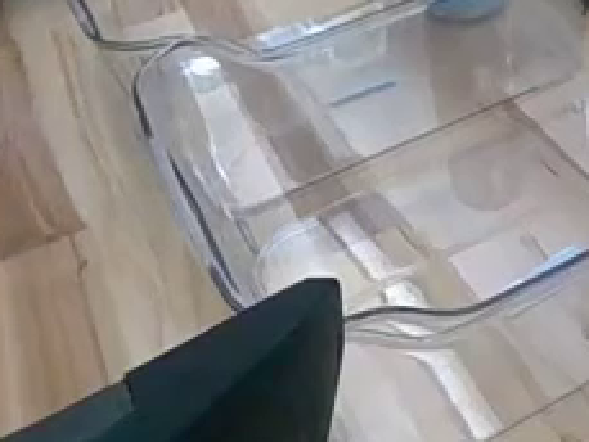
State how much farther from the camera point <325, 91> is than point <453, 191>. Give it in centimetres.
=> Approximately 8.2 cm.
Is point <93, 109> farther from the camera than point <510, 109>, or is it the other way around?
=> Point <93, 109>.
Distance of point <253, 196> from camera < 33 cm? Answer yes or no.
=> No.
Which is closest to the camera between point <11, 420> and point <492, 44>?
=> Point <11, 420>.
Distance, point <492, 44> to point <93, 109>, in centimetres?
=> Approximately 23.5 cm.
